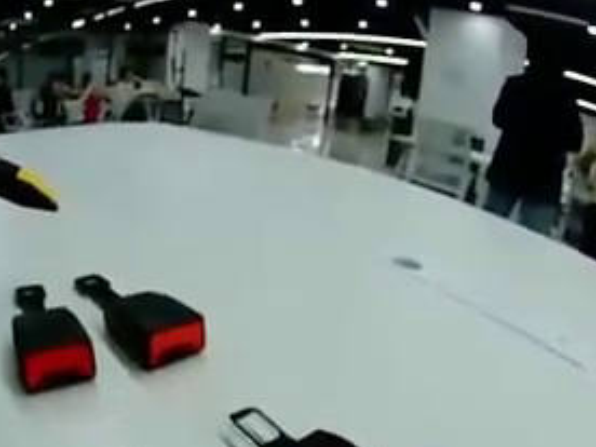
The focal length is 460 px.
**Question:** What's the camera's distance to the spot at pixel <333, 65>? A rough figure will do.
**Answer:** Close to 6.0 m.

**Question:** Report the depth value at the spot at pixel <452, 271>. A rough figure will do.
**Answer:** The depth is 0.6 m.

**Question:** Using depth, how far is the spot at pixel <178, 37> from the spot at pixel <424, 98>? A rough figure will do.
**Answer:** approx 3.3 m

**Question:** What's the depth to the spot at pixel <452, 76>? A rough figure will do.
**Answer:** Around 5.1 m.

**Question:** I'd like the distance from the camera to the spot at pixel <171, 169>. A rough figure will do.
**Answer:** 0.9 m or so.

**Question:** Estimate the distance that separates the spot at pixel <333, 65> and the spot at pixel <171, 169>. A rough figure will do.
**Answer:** Roughly 5.5 m in a straight line.

